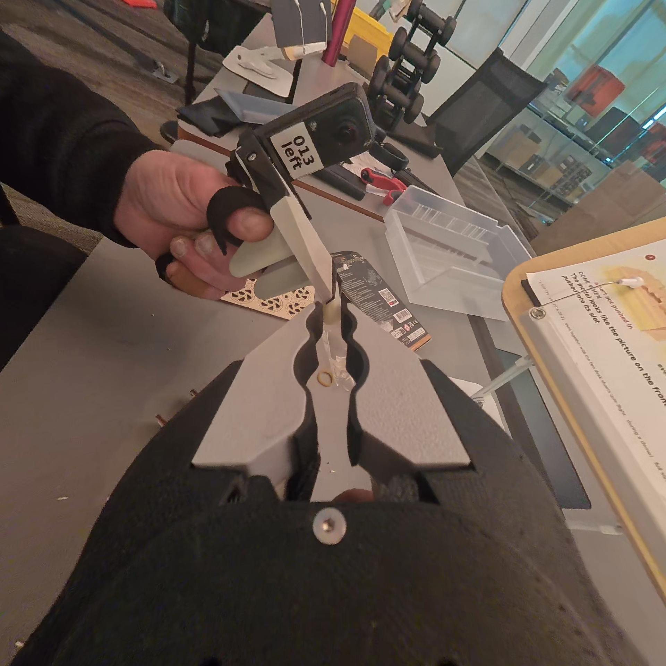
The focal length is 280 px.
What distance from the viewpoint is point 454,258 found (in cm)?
65.7

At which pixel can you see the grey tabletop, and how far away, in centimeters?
[108, 360], 25.2 centimeters

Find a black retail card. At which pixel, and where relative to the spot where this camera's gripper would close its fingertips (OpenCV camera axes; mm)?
[382, 302], offset (73, -30, 266)

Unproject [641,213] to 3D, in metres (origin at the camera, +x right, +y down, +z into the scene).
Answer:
(2.549, -0.989, 2.306)

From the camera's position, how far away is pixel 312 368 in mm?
107

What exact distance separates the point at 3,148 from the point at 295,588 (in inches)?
12.32

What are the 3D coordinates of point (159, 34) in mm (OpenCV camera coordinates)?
(-1363, -2350, 2197)

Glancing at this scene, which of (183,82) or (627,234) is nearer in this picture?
(627,234)

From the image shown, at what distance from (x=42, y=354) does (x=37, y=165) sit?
145 mm

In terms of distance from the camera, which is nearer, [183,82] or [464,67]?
[183,82]

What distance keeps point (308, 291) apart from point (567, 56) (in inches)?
222.90

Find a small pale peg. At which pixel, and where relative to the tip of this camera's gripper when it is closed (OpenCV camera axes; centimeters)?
(331, 310), offset (-0.2, 0.3, 0.0)

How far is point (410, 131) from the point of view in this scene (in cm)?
101.0

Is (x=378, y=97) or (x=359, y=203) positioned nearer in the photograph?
(x=359, y=203)

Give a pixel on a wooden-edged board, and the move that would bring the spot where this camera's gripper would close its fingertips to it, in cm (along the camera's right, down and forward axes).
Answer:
[594, 342], offset (22.6, 2.3, 8.9)

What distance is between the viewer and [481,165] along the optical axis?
14.142ft

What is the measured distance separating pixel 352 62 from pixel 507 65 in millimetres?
668

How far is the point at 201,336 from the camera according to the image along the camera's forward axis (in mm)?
300

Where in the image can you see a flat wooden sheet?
(266, 303)

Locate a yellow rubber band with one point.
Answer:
(324, 377)

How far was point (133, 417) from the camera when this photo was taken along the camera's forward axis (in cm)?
23.7

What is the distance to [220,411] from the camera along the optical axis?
75 mm

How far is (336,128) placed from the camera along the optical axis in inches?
8.53
